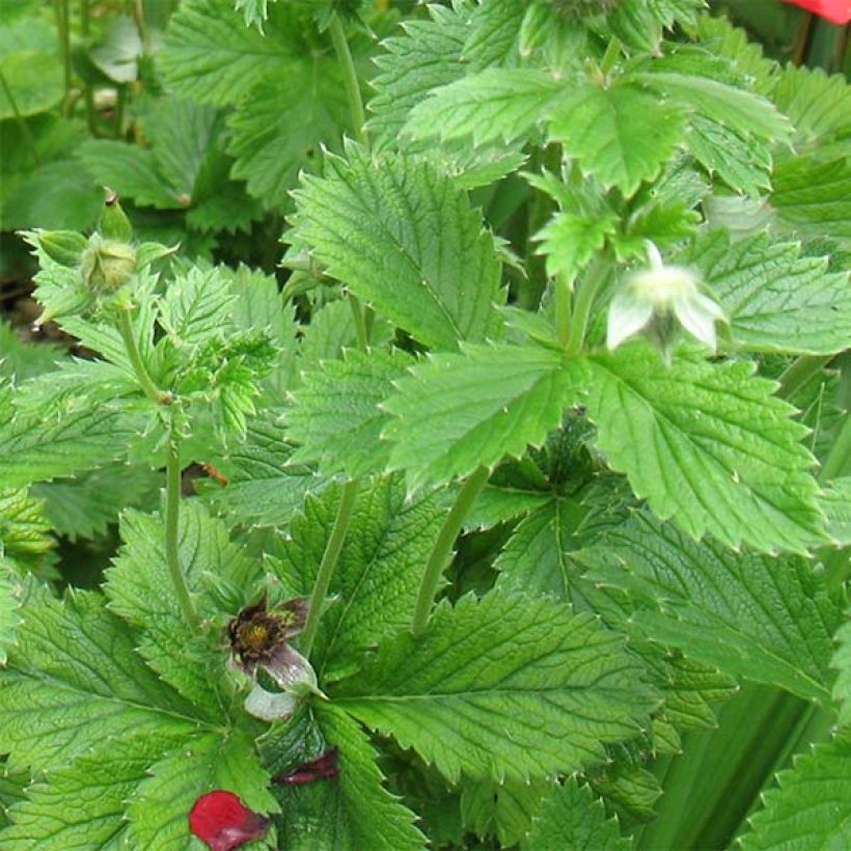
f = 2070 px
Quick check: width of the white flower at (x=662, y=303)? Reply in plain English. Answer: The span of the white flower at (x=662, y=303) from edge to edge is 0.016 meters.
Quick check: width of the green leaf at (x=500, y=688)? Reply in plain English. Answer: The span of the green leaf at (x=500, y=688) from edge to edge is 0.034 meters.
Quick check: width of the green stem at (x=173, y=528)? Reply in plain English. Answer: The span of the green stem at (x=173, y=528) from edge to edge is 0.002 meters.
